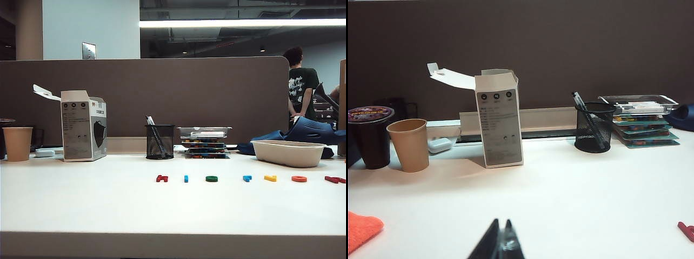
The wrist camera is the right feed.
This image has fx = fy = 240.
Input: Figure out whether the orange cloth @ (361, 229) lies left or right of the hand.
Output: left
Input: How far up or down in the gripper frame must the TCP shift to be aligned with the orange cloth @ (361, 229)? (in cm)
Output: 20.0 down
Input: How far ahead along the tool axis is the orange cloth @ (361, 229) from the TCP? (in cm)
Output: 15.8
